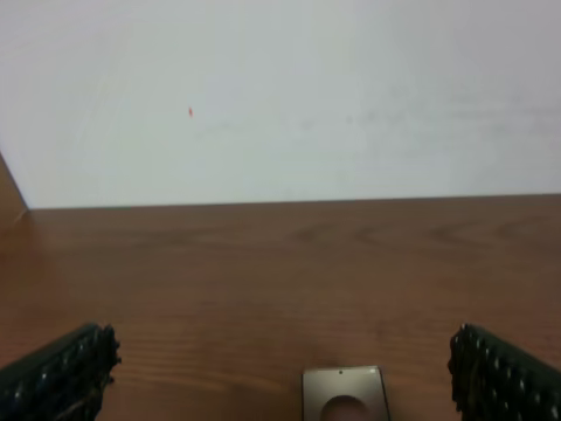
A straight line from the surface at (97, 78) to the phone @ (345, 395) would be 0.545 meters long.
Between the surface at (239, 92) and the surface at (49, 359), the distance is 0.534 meters.
Weighing the phone @ (345, 395) against the surface at (291, 337) for camera distance, the nearer is the phone @ (345, 395).
How much farther the surface at (168, 143) is than the surface at (49, 359) from the camera: 0.544 meters.
The surface at (97, 78) is at a depth of 0.569 meters.
The 3D distance between the surface at (168, 143) and the surface at (311, 299) comes to 0.346 meters.
